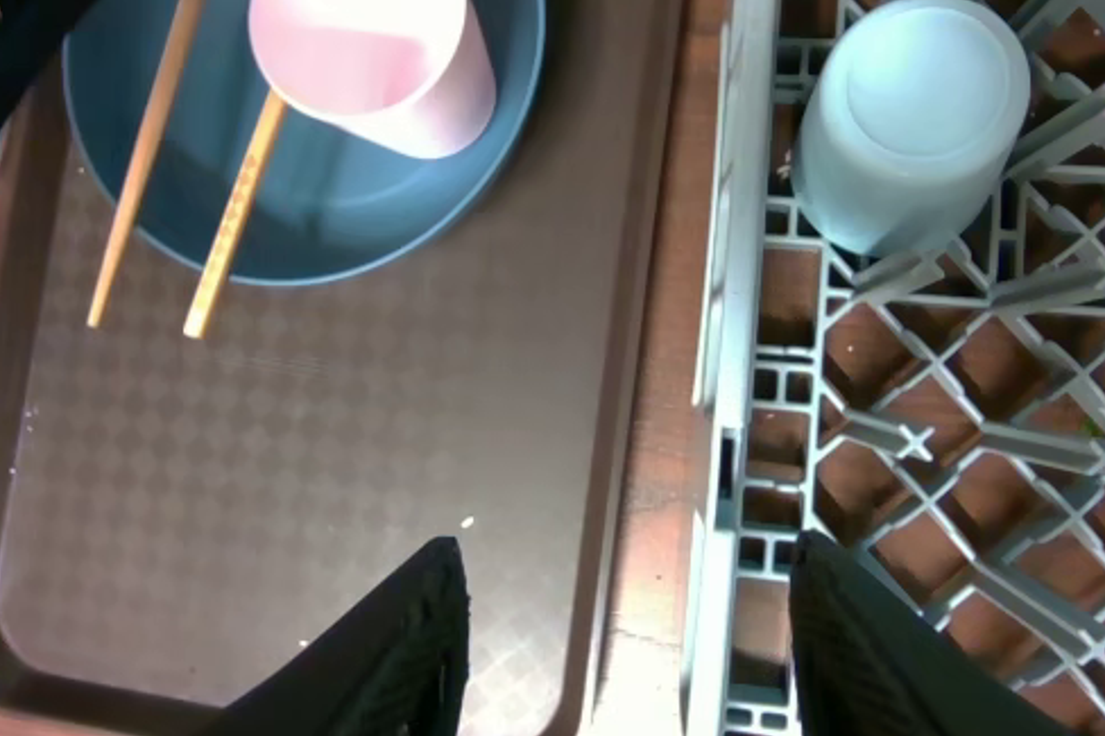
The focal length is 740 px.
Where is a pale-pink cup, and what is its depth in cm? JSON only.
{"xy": [370, 46], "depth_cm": 24.4}
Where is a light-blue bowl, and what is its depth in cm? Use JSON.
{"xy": [358, 202], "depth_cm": 32.9}
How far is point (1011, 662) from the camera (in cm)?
28.6
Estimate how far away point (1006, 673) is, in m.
0.285
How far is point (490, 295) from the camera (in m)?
0.321
